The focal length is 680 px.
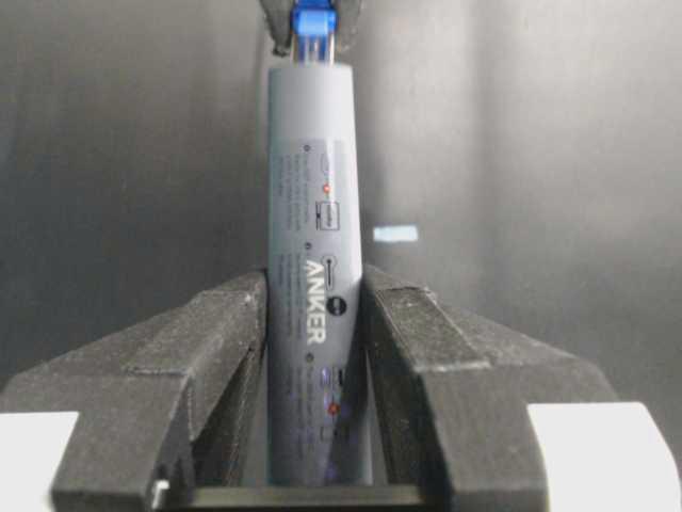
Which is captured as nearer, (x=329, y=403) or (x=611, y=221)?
(x=329, y=403)

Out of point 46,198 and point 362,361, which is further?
point 46,198

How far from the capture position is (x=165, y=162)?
282mm

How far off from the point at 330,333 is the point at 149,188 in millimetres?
156

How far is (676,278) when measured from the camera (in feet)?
0.919

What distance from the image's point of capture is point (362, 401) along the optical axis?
15.1 centimetres

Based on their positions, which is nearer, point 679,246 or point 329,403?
point 329,403

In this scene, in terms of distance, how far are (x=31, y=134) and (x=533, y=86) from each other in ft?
0.701

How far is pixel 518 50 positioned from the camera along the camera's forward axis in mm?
293

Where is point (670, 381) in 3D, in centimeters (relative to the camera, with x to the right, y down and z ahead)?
(13.8, 5.2, 27.2)

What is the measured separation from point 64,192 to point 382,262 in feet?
0.439

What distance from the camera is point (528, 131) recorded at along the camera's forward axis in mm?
290

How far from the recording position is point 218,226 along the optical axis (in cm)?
27.8

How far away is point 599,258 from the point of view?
281 millimetres

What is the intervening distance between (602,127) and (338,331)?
19.5 centimetres

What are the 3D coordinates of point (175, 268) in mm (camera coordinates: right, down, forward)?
(-62, 7, 274)

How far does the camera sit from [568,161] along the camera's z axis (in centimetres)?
28.8

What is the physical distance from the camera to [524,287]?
0.278m

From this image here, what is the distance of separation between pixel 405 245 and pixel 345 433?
0.143 meters

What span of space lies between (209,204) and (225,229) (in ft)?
0.042

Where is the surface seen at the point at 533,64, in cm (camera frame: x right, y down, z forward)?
(8.8, -8.1, 29.3)
